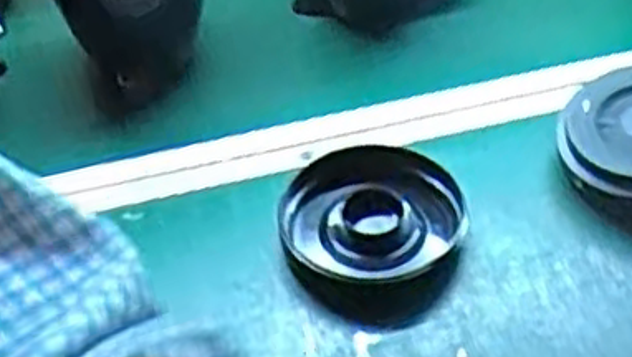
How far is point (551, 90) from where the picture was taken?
760 mm

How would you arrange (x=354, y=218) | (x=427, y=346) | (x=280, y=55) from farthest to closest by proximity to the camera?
(x=280, y=55) → (x=354, y=218) → (x=427, y=346)

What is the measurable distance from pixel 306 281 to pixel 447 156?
5.87 inches

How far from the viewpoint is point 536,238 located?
670mm

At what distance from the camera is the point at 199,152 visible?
2.430ft

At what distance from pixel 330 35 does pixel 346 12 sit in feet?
0.114

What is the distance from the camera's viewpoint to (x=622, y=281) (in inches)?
25.38

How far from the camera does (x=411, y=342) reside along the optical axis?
0.622 meters

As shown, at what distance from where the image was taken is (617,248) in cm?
67.4

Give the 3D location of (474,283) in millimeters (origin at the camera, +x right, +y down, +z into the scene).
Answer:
(102, 68, 647)

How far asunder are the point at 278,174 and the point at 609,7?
15.54 inches

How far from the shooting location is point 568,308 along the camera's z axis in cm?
63.3

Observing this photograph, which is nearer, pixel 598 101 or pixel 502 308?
pixel 502 308

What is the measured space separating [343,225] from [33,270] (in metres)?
0.426

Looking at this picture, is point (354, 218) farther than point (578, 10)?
No

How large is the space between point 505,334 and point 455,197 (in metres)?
0.097

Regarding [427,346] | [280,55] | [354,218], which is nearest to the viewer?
[427,346]

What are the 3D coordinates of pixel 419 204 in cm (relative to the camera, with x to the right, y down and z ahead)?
(7.0, 1.7, 67.9)

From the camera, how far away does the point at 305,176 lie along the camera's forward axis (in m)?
0.697

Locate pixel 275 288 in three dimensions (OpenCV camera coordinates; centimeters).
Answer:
(-2.6, 7.0, 64.3)

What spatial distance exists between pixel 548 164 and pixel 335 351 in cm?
21.6

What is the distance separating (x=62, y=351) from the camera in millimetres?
225
